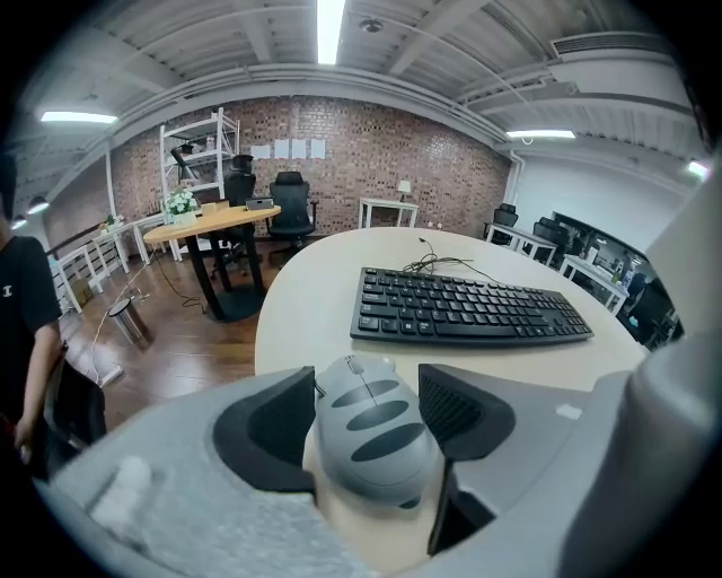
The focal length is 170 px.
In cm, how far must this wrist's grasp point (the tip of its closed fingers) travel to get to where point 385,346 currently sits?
5.6

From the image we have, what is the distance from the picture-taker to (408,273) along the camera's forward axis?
0.820ft

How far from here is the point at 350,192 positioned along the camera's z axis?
2597 millimetres

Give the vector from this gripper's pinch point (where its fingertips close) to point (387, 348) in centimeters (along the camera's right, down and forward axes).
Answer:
(1.6, 1.2, 5.1)

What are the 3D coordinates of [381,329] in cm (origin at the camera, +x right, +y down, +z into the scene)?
(1.9, 4.6, 16.6)

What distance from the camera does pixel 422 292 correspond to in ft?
0.690

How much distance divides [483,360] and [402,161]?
10.598 feet

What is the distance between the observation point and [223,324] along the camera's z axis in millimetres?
1060

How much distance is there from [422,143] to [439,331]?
11.384 ft

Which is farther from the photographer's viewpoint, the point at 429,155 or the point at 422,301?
the point at 429,155

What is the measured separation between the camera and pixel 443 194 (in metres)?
2.959

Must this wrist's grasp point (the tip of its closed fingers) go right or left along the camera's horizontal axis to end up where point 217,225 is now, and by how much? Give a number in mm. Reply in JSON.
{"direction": "left", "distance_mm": 719}

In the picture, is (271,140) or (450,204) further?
(450,204)

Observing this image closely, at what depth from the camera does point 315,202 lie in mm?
1816

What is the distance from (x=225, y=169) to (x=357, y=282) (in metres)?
3.076

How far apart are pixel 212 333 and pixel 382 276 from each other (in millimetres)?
1407

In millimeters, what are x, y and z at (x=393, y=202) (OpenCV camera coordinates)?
(468, -1257, 2474)

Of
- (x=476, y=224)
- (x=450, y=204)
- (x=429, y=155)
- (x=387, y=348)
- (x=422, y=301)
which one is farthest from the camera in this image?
(x=476, y=224)

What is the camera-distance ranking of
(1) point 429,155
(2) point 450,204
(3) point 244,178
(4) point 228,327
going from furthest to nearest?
(2) point 450,204 > (1) point 429,155 > (3) point 244,178 > (4) point 228,327

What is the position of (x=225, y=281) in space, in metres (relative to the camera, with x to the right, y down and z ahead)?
(-1.257, -0.012, 1.291)

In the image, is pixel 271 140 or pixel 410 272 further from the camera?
pixel 271 140

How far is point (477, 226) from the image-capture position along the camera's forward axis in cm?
351.0

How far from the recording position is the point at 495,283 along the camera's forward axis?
24.6 cm

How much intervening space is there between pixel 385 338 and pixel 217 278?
7.068 ft

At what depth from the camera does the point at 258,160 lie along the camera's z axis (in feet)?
6.485

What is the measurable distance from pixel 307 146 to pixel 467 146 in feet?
9.919

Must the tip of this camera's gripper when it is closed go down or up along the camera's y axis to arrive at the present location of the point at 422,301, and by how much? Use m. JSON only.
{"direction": "up", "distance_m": 0.031}
